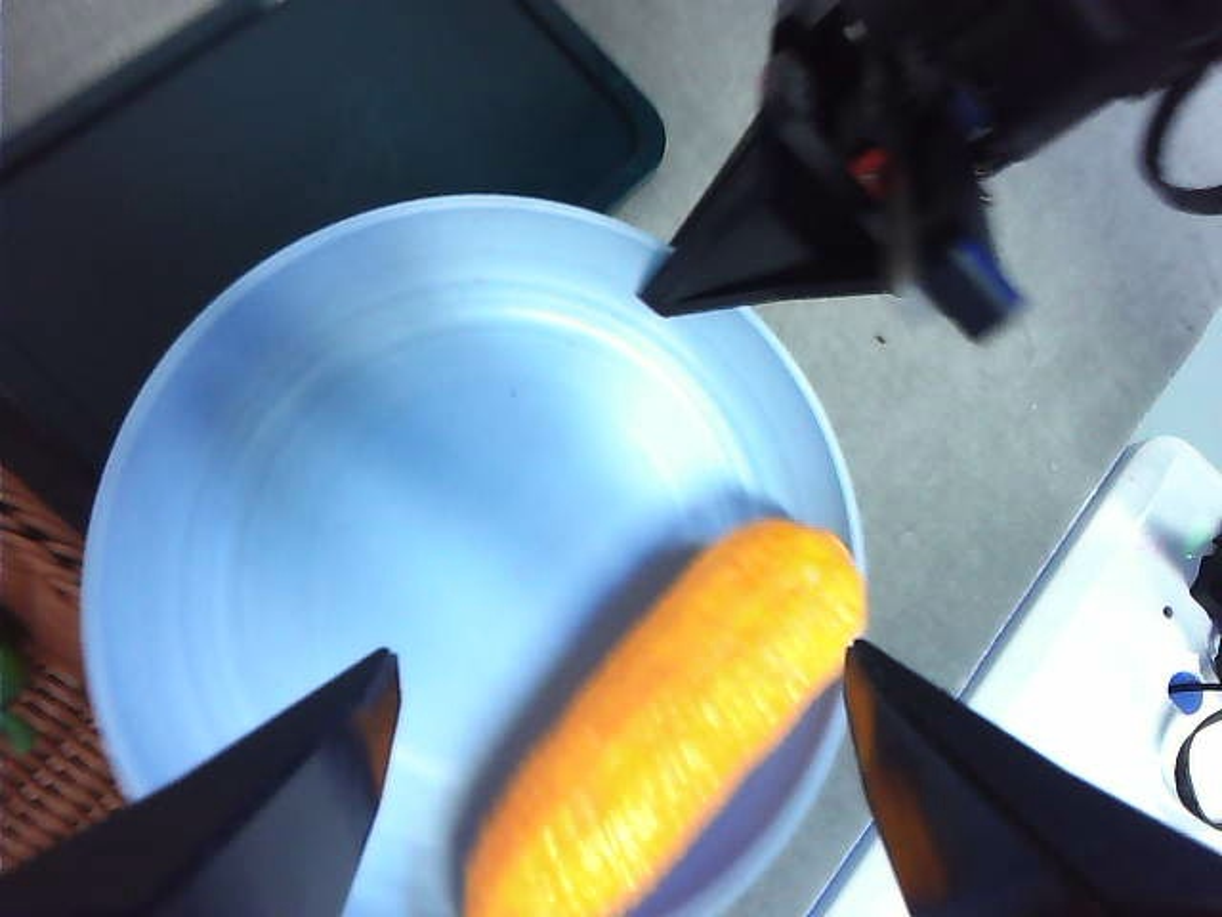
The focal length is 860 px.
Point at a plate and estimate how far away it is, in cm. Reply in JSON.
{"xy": [430, 440], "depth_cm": 24.5}
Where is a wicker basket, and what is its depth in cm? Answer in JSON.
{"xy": [58, 788], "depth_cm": 27.8}
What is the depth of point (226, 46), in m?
0.35
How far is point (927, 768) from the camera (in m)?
0.09
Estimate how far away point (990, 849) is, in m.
0.08
